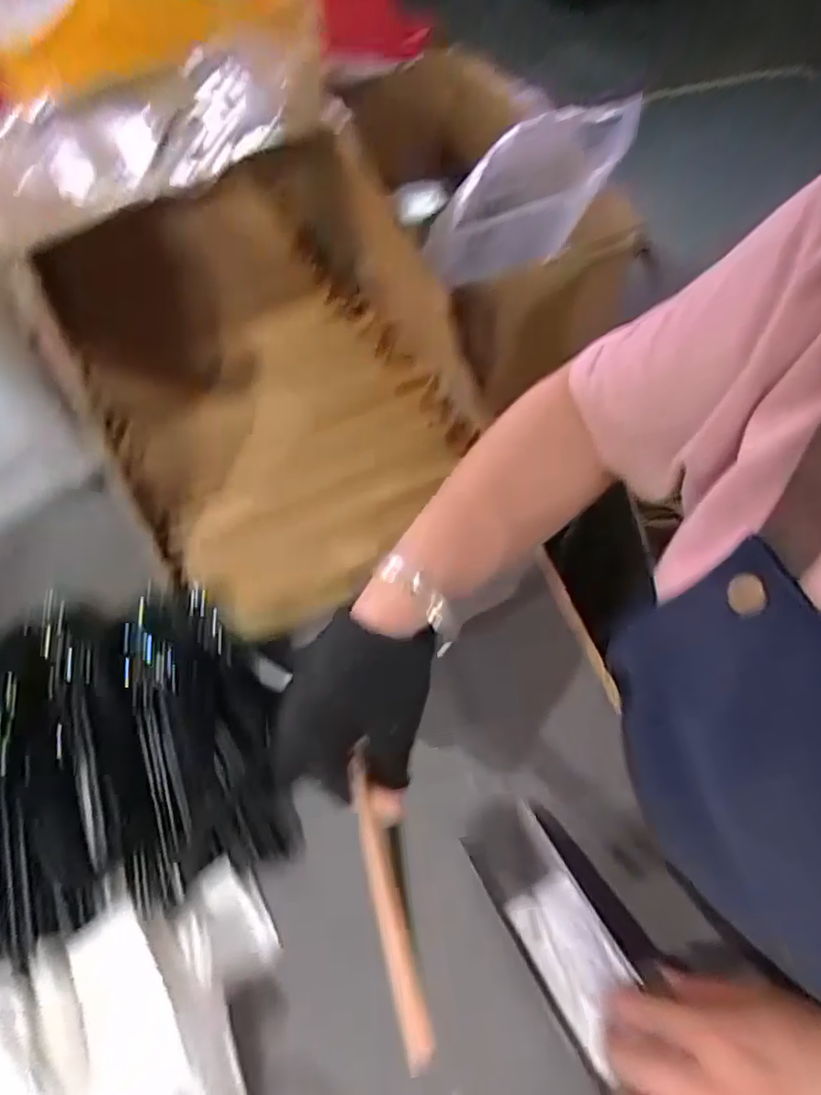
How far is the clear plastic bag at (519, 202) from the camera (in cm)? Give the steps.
Edge pixels: (441, 279), (641, 95)
Real size ≈ 27.6 cm
Size in the image = √((641 - 441)² + (279 - 95)²) = 272 px
Focal length ≈ 620 px
Distance = focal length × real size / size in the image = 620 × 27.6 / 272 = 62.9 cm
